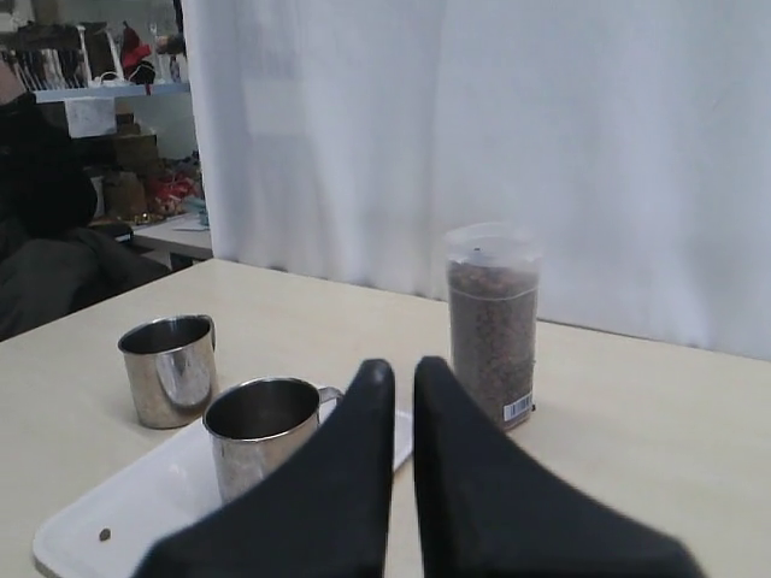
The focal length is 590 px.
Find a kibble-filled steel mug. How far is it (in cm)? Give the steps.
Pixel: (170, 349)
Opposite edges: (161, 318), (190, 421)
Apparent span = √((190 − 161)² + (421 − 318)²) = 107 px
True span ≈ 10.2 cm
Distance from the camera = focal length × true span ÷ apparent span = 590 × 10.2 ÷ 107 = 56.2 cm
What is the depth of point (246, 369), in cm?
65.8
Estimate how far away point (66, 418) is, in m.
0.583
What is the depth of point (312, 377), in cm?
63.2
